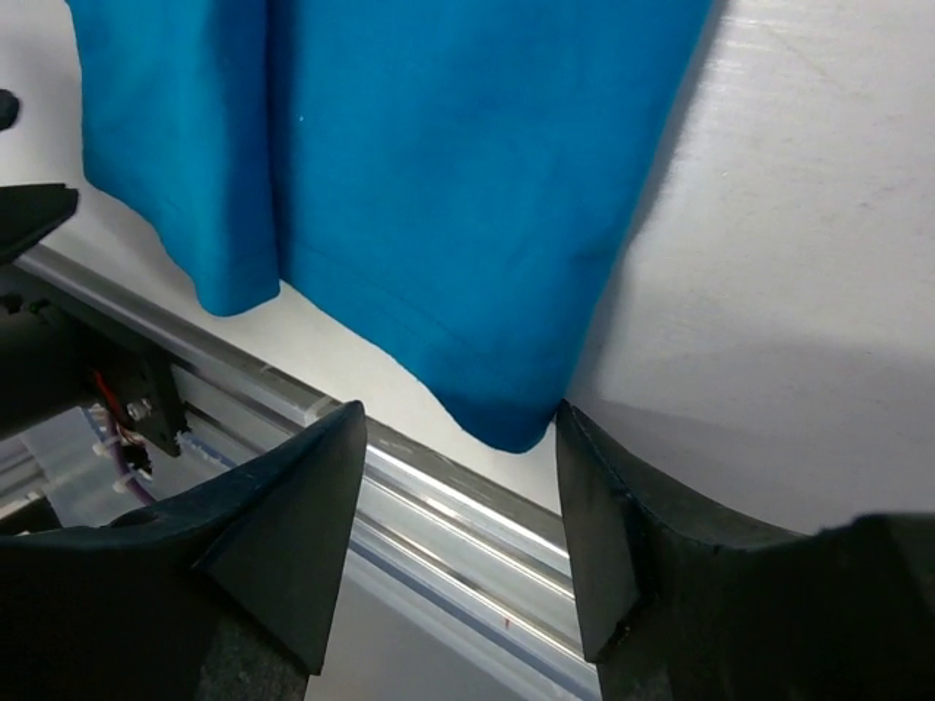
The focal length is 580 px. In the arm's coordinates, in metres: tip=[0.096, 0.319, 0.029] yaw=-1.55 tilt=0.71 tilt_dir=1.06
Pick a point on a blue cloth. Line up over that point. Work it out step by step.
Blue cloth: pixel (462, 145)
Going straight down, the gripper lands at: (479, 402)
Error right in the picture ≈ -0.007 m
Error up in the picture ≈ 0.065 m
Picture right, in the arm's axes = (cos(yaw), sin(yaw)) = (cos(-1.55), sin(-1.55)) = (0.021, -1.000)
Picture up, in the arm's axes = (-sin(yaw), cos(yaw)) = (1.000, 0.021)
Move = error right × picture right + error up × picture up = -0.007 × (0.021, -1.000) + 0.065 × (1.000, 0.021) = (0.065, 0.008) m
Goal = tip + move = (0.096, 0.319) + (0.065, 0.008) = (0.161, 0.327) m
Distance to move = √(0.065² + 0.008²) = 0.065 m
Already lined up (within 0.02 m)? 0.065 ≥ 0.02, so no
